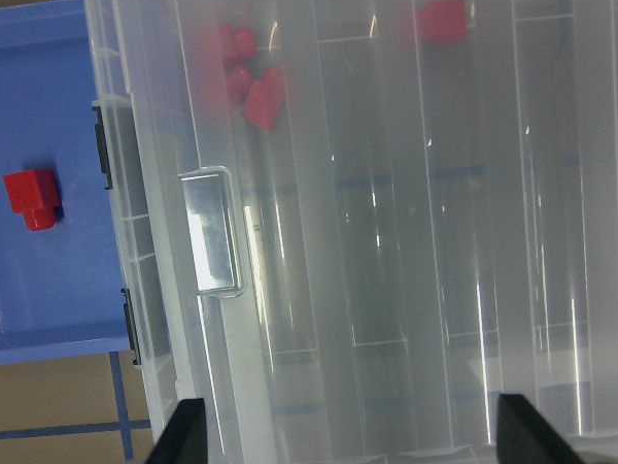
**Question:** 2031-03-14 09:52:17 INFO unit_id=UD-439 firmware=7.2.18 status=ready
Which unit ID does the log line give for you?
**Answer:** The log line gives the unit ID as UD-439.

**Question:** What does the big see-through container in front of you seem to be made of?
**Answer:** It seems to be made of clear plastic.

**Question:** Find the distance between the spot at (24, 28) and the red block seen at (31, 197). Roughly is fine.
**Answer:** 6 inches.

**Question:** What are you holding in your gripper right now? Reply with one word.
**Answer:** Nothing

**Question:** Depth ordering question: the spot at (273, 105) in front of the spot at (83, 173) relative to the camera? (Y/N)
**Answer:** Y.

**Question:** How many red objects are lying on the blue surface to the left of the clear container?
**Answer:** Just one

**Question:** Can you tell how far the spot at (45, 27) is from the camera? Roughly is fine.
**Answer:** 18 inches.

